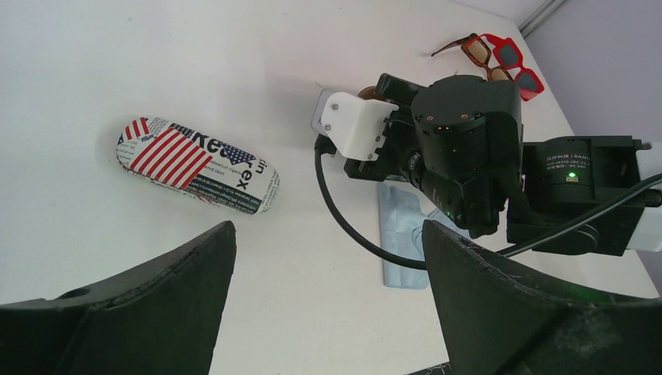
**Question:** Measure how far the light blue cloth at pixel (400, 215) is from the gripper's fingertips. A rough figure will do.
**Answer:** My estimate: 12 in.

